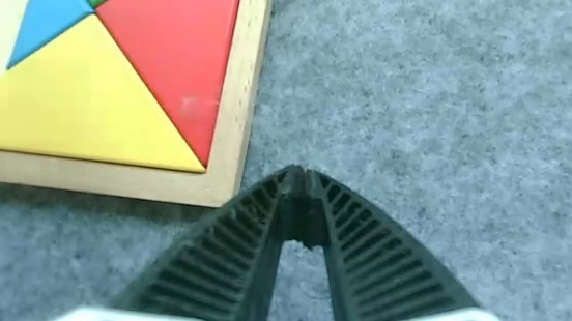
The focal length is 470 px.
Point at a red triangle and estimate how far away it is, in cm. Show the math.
Pixel: (171, 21)
Edge pixels: (98, 8), (231, 34)
Size in pixels = √((231 − 98)² + (34 − 8)²) = 136 px
True size ≈ 4.6 cm
Distance from the camera = focal length × true size / size in pixels = 470 × 4.6 / 136 = 15.9 cm
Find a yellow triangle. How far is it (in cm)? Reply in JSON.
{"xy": [75, 100], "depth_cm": 14.9}
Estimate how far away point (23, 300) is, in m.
0.141
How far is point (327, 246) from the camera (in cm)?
10.2
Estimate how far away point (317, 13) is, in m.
0.165
